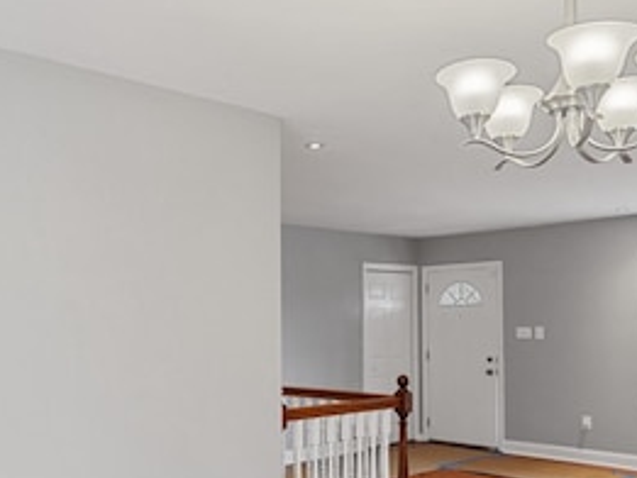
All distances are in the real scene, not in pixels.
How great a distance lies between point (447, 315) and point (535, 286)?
110cm

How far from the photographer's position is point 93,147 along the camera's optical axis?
2.96 m

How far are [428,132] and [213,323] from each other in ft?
5.28

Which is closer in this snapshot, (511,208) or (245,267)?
(245,267)

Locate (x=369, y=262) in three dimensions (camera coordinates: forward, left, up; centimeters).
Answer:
(842, -52, -28)

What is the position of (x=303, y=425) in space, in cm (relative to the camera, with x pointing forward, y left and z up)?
(380, 8, -95)

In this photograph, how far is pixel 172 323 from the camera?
3151 mm

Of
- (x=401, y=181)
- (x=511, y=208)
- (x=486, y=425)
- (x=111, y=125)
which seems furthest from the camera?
(x=486, y=425)

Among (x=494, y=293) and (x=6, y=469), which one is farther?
(x=494, y=293)

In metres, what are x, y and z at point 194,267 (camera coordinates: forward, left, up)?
(3.27, 0.55, -0.13)

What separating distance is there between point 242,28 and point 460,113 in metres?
0.94

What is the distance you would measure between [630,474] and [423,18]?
5751 mm

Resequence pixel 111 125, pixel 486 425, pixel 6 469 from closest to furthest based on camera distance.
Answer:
pixel 6 469 < pixel 111 125 < pixel 486 425

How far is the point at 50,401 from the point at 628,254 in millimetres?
6123

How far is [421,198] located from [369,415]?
2489 mm

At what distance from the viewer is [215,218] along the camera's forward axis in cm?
339

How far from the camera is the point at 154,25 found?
2.61m

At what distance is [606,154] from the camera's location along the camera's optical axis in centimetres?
216

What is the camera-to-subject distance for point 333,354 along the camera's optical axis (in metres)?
7.89

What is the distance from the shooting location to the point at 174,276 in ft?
10.4

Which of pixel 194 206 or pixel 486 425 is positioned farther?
pixel 486 425

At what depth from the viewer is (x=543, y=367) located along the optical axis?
7.91m

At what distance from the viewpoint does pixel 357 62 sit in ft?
10.1
